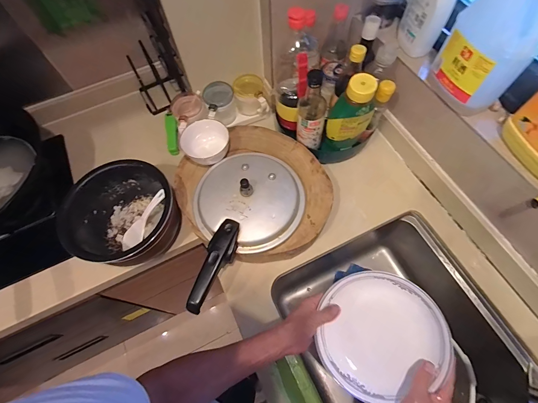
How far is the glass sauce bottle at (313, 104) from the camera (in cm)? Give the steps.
Edges: (320, 69), (306, 147)
Actual span: about 17.8 cm
Span in pixels = sqrt((320 - 306)^2 + (147 - 69)^2) = 79 px
Focal length: about 280 px
Depth = focal length * actual span / span in pixels = 280 * 17.8 / 79 = 63.1 cm
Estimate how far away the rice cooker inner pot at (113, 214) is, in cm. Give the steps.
Edges: (56, 216), (181, 215)
Actual span: about 28.3 cm
Span in pixels = sqrt((181 - 56)^2 + (216 - 215)^2) = 125 px
Depth = focal length * actual span / span in pixels = 280 * 28.3 / 125 = 63.4 cm
